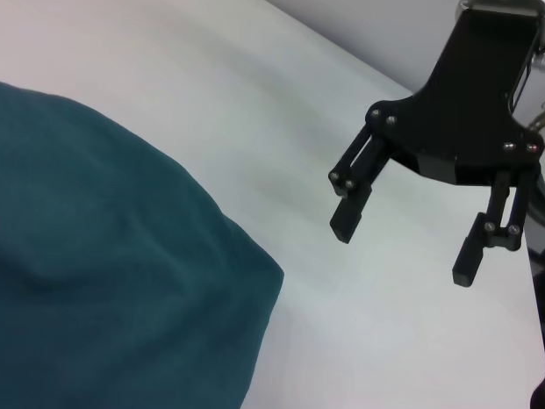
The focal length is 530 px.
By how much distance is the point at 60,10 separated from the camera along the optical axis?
479 millimetres

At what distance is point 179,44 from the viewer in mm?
535

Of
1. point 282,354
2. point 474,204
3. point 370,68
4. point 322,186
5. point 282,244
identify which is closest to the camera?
point 282,354

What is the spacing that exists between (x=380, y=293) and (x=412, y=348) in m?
0.05

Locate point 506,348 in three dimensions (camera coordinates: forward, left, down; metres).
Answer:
(0.431, -0.186, 0.115)

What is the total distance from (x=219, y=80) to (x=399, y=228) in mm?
222

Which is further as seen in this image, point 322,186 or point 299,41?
point 299,41

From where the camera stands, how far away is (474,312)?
44.4cm

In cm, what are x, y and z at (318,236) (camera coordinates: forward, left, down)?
(42.2, -3.6, 2.5)

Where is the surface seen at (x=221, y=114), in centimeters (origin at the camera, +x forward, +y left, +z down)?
(48.1, 4.6, -8.1)

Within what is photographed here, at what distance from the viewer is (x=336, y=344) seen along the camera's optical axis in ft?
1.16

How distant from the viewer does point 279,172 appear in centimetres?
45.9

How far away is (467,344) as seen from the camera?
0.41 m

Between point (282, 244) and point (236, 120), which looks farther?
point (236, 120)

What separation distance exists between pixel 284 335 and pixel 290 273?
0.05 metres

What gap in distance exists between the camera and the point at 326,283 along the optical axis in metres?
0.39

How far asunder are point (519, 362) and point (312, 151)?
248mm

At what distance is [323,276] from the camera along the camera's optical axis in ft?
1.29

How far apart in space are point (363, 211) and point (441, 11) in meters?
0.35

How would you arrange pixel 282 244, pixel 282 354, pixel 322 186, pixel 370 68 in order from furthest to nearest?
pixel 370 68
pixel 322 186
pixel 282 244
pixel 282 354

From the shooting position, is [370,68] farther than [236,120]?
Yes

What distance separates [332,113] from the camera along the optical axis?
22.96 inches
